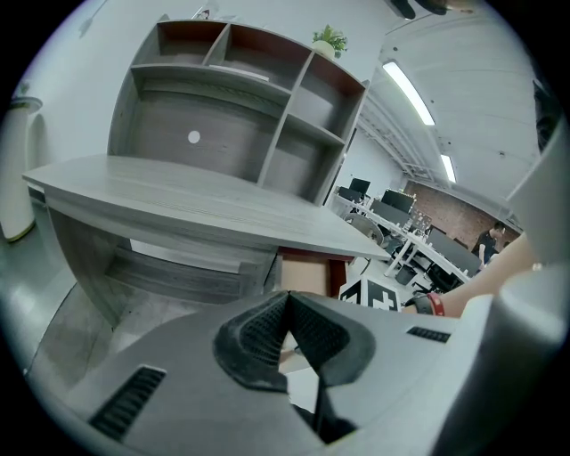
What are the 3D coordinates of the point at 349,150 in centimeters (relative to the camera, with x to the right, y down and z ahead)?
(163.4, -190.8, 289.4)

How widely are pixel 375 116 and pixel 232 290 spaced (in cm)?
380.2

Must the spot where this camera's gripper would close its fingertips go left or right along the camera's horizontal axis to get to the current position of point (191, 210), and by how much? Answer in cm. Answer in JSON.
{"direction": "left", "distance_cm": 12.4}

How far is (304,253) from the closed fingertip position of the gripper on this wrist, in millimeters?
116

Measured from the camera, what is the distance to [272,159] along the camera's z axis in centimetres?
50.4

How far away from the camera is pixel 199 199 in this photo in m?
0.187

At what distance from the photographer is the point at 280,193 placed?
0.483 m

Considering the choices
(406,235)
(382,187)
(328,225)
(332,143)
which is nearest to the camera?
(328,225)

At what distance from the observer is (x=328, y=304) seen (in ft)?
0.266

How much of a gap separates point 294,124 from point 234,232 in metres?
0.459

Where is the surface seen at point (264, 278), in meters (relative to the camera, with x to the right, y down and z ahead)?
(-0.038, 0.105, 0.259)

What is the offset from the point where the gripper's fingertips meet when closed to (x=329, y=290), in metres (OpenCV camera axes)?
(0.112, 0.115, 0.211)

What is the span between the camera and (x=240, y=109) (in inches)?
15.27

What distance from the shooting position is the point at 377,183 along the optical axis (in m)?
3.474

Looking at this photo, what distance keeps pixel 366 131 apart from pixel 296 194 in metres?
3.602

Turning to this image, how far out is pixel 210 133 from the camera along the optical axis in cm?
40.3

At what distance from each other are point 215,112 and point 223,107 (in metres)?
0.038

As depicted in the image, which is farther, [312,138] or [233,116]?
[312,138]

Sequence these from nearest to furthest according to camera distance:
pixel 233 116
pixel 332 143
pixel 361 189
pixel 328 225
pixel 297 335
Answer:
pixel 297 335, pixel 328 225, pixel 233 116, pixel 332 143, pixel 361 189

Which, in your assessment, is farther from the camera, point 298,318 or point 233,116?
point 233,116

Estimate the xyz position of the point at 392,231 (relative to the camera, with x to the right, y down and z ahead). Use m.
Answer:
(2.052, 0.090, 2.145)

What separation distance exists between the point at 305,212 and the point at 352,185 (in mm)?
3176

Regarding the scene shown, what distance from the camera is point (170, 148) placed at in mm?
379

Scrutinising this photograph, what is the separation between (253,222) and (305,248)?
81mm

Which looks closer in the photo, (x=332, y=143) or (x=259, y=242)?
(x=259, y=242)

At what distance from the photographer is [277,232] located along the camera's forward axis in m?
0.185

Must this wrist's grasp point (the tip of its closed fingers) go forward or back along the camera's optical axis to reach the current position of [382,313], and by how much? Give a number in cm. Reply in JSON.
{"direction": "back", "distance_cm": 5.5}
